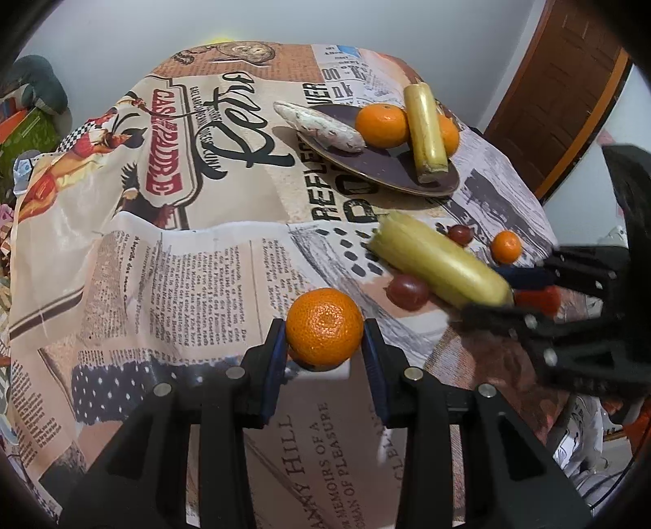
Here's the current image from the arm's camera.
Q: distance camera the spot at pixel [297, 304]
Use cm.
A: About 11.2 cm
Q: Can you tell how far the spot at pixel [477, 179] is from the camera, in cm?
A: About 28.1 cm
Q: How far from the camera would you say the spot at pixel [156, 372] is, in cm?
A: About 9.7 cm
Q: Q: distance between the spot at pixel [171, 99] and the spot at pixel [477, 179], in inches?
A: About 17.9 in
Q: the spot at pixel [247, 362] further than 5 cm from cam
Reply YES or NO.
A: YES
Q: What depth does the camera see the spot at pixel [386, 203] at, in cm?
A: About 21.5 cm
